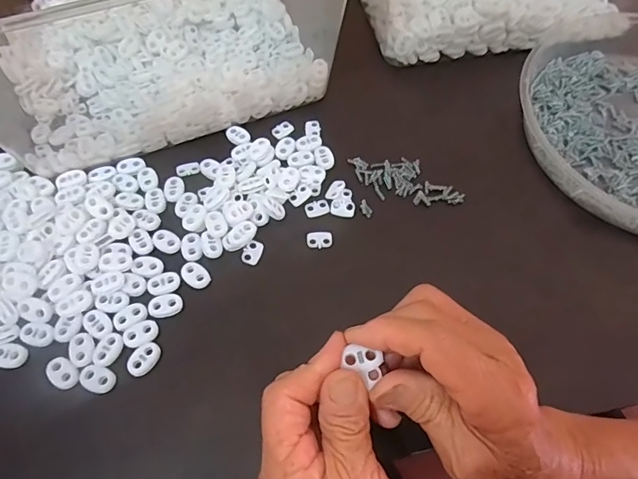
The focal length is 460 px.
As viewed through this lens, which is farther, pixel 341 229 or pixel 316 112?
pixel 316 112

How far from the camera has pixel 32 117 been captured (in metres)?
0.393

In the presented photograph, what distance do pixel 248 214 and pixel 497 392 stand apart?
21.3 centimetres

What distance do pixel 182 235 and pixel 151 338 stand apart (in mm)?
78

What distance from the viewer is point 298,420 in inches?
8.18

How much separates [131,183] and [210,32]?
0.609ft

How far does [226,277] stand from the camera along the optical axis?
32.6 centimetres

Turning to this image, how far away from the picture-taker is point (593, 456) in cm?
22.9

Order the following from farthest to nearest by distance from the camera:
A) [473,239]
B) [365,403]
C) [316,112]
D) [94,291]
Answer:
[316,112], [473,239], [94,291], [365,403]

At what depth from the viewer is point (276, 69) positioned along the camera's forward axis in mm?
420

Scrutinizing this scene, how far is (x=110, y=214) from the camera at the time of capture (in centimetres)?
34.3

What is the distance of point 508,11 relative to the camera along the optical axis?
41.2cm

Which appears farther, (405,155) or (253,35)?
(253,35)

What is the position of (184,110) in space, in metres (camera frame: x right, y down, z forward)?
(-0.111, -0.106, 0.375)

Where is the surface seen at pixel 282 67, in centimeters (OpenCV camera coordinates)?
(-3.4, -15.8, 42.1)

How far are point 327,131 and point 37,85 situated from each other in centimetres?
25.5

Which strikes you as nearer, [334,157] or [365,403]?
[365,403]

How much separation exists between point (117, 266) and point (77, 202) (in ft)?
0.217

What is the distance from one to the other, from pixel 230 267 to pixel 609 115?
0.355 meters

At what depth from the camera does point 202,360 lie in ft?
0.986

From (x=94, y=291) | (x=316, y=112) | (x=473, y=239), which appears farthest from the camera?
(x=316, y=112)

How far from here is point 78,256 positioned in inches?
12.41

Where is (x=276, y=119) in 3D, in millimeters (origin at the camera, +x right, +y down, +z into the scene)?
(-37, -107, 406)
